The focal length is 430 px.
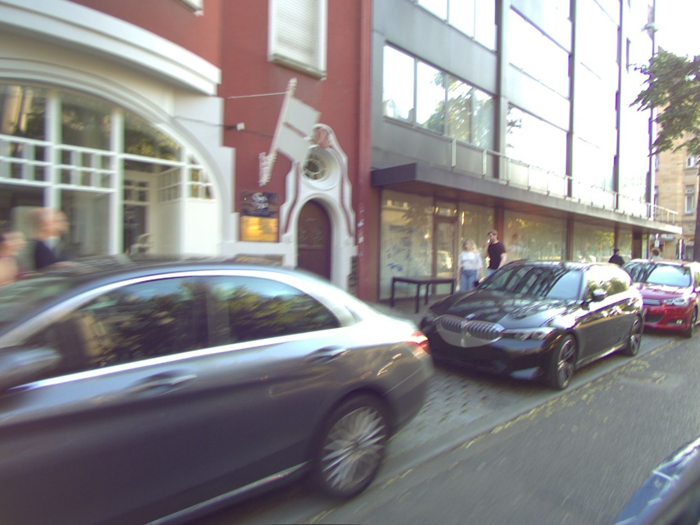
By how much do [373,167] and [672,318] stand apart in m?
6.68

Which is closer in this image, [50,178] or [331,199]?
[50,178]

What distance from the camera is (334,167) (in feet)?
30.9

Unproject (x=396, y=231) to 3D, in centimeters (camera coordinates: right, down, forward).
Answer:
(114, -75, 1091)

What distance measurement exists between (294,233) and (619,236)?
66.7 feet

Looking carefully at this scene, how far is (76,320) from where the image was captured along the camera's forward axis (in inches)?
118

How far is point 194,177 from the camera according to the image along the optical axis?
24.1 ft

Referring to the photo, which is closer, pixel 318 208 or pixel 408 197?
pixel 318 208

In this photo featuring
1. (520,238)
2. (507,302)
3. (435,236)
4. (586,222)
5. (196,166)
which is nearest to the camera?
(507,302)

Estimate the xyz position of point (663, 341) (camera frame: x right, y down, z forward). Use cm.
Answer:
(582, 141, 857)

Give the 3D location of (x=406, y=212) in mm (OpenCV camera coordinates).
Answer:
(1407, -1220, 11183)

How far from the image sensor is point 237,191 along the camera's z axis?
7.66 metres

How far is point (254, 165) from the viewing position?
7.89m

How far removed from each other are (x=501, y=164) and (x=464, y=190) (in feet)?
13.1

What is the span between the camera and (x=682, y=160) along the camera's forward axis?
40.4m

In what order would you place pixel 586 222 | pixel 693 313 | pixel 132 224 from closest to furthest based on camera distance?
pixel 132 224 → pixel 693 313 → pixel 586 222

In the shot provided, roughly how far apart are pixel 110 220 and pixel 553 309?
7084 mm

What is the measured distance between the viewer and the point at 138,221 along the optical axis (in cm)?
807

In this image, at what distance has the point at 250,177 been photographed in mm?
7811

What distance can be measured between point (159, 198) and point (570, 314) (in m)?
6.88

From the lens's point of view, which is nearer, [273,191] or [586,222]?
[273,191]

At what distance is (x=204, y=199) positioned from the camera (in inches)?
285

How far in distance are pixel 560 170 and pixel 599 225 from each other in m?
4.82
